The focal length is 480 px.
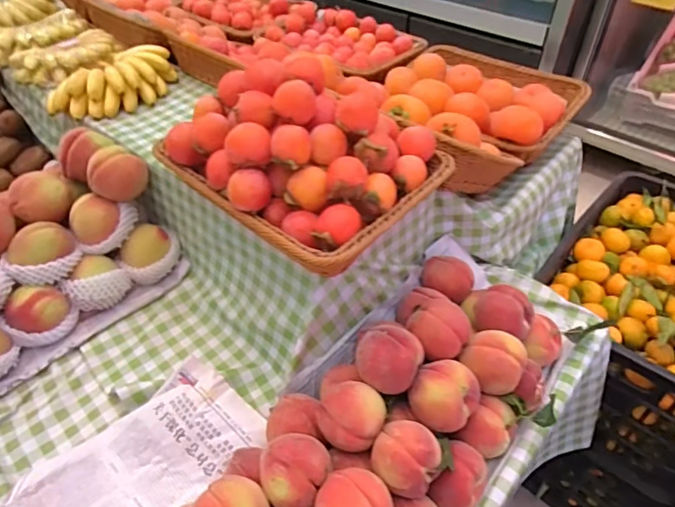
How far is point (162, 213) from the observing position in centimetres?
72.6

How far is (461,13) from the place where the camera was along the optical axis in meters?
1.487

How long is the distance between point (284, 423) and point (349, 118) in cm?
32.7

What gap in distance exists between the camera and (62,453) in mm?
543

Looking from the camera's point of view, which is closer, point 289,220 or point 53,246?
point 289,220

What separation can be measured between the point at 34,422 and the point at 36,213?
262mm

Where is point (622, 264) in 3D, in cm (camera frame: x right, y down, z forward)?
(48.2, 1.9, 81.0)

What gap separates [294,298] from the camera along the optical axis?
1.938 feet

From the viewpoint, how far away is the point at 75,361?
0.625 metres

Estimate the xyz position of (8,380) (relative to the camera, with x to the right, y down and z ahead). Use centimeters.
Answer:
(-40.7, 15.6, 59.3)

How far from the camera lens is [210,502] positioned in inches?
16.51

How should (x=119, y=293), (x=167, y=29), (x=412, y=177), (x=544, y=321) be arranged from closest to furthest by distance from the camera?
1. (x=412, y=177)
2. (x=544, y=321)
3. (x=119, y=293)
4. (x=167, y=29)

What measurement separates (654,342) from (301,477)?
561mm

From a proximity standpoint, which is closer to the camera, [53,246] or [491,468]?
[491,468]

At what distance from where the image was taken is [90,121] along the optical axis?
2.419ft

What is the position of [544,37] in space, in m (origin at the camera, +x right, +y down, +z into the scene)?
(0.584, -0.610, 1.355)

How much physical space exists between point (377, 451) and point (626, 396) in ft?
1.518

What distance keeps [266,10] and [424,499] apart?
101.5 centimetres

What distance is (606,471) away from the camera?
2.641 feet

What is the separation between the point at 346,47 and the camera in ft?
3.125

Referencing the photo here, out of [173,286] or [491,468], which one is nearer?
[491,468]

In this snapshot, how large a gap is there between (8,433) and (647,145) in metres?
1.755

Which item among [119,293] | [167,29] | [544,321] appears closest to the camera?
[544,321]
